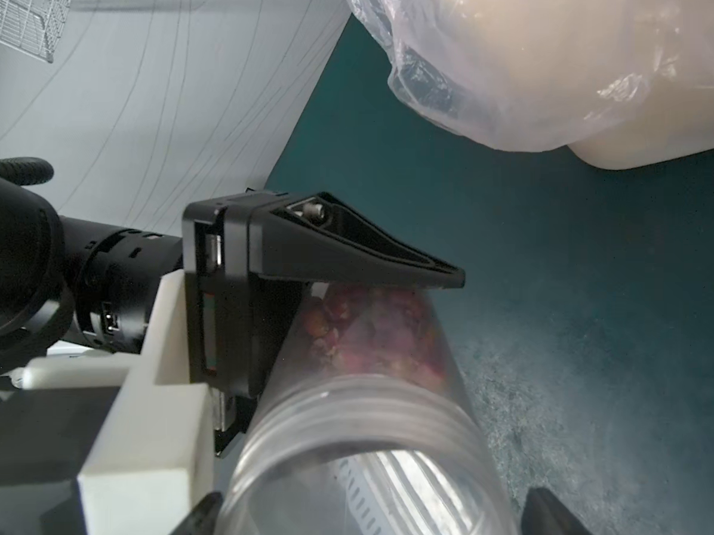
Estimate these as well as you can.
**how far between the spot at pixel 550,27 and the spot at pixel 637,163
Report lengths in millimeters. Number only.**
223

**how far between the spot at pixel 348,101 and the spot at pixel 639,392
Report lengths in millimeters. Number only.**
496

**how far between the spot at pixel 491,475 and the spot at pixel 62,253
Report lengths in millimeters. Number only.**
177

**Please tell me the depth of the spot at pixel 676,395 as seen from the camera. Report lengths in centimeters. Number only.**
28.4

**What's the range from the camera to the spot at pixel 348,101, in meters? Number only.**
0.603

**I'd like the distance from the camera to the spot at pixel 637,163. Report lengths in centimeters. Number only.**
31.5

